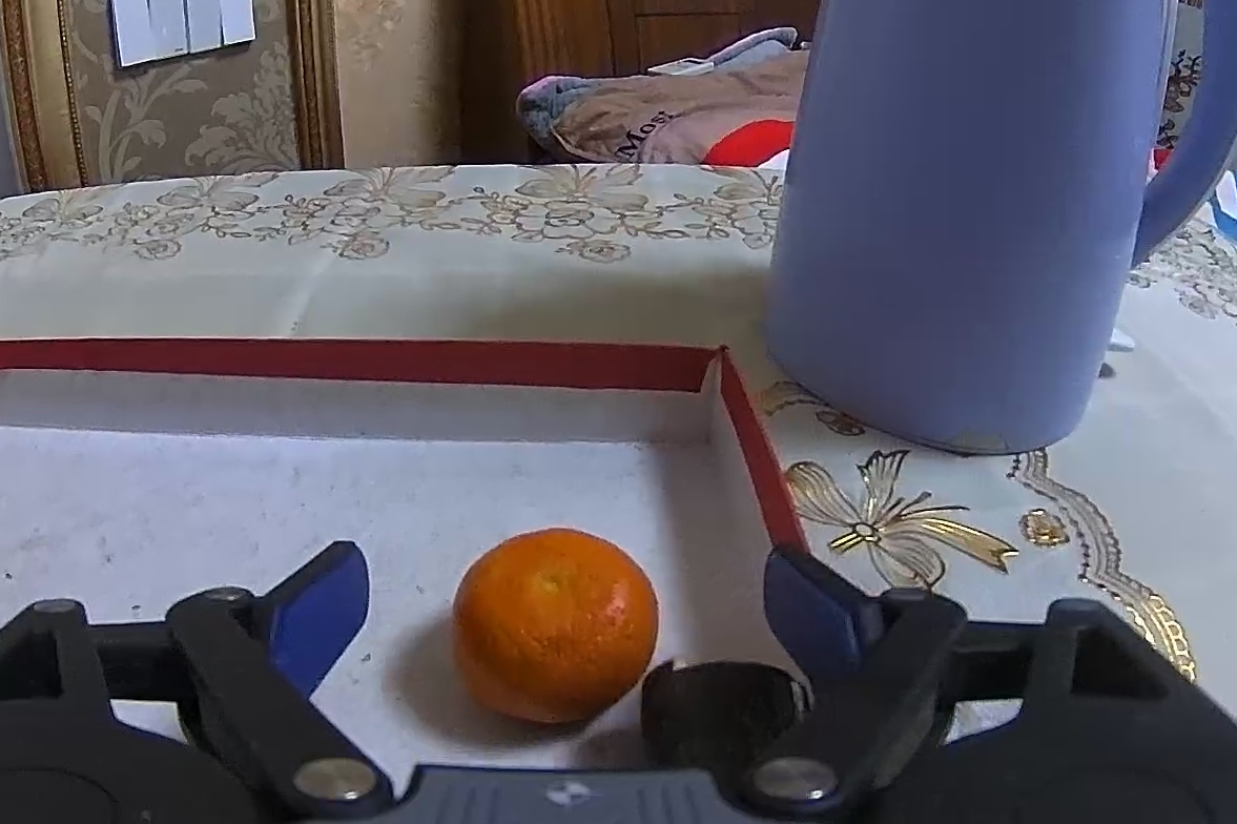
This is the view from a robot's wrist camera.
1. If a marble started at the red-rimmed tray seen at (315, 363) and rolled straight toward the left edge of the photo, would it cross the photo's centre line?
no
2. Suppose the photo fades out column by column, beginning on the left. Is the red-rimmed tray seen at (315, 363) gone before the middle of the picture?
yes
